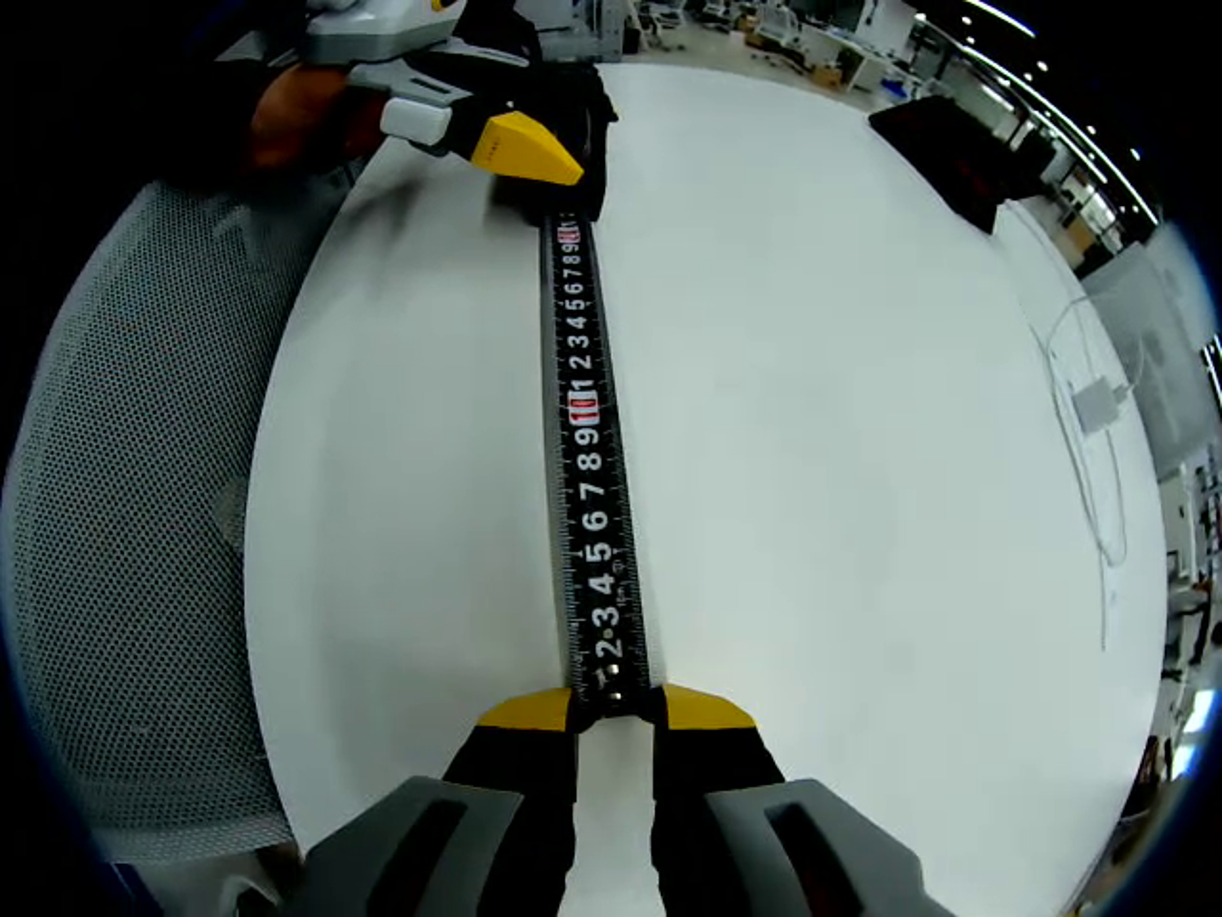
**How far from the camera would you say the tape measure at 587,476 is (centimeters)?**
12.4 centimeters

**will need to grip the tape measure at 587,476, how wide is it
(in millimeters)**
23 millimeters

